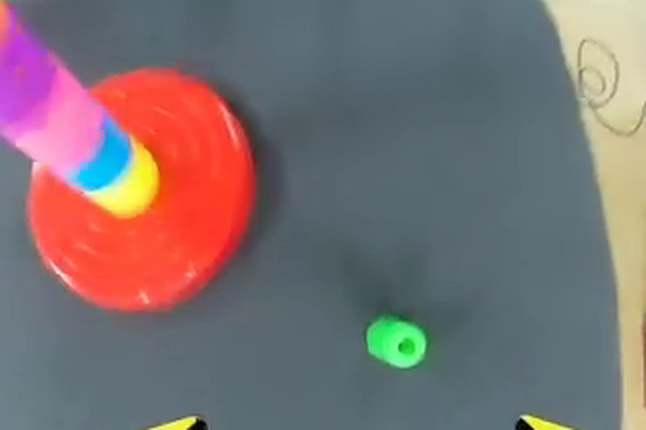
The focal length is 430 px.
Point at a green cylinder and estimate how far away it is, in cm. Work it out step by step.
Pixel: (399, 341)
Edges: (388, 365), (404, 318)
Apparent size = sqrt((404 - 388)**2 + (365 - 318)**2) = 50 px
Physical size ~ 2.9 cm
Distance = focal length * physical size / apparent size = 430 * 2.9 / 50 = 24.9 cm
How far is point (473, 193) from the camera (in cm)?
30.9
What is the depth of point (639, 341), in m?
1.25
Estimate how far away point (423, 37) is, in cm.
31.0
